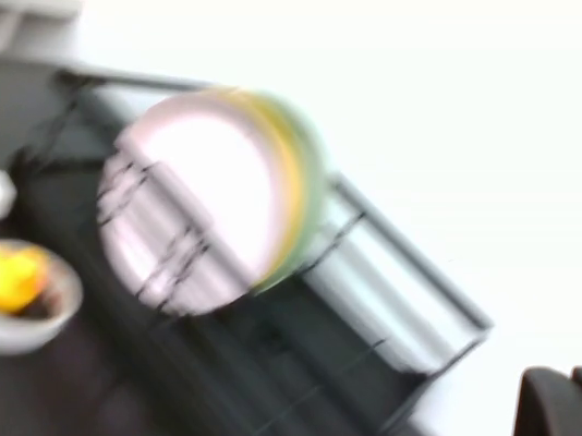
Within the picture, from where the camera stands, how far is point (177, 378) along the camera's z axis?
1.772 feet

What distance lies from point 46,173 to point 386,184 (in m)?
0.360

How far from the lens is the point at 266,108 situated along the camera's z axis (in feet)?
1.919

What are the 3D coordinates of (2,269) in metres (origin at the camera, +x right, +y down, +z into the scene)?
(-0.219, 0.040, 0.511)

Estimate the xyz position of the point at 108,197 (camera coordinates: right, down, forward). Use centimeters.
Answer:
(-16.9, -1.8, 61.8)

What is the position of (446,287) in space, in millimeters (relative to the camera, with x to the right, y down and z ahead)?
(171, 76, 723)

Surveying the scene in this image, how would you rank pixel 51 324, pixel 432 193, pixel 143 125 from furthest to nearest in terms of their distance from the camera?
pixel 432 193 → pixel 143 125 → pixel 51 324

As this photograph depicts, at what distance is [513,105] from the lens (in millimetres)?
675

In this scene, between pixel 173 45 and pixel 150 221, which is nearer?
pixel 150 221

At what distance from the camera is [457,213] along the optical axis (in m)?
0.715

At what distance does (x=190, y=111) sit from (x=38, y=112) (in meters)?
0.239

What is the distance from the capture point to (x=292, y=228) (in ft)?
1.871

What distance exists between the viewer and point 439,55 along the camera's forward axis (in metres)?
0.708

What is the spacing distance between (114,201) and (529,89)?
419mm

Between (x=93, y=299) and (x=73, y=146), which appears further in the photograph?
(x=73, y=146)

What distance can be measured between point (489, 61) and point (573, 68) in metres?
0.081

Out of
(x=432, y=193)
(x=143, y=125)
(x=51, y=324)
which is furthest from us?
(x=432, y=193)

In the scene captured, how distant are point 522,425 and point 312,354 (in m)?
0.586

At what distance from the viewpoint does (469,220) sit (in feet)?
2.330

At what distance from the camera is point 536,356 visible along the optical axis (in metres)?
0.690

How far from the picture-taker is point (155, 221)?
60.7 centimetres

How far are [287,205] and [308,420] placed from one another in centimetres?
20.3

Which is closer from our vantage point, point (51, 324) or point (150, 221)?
point (51, 324)
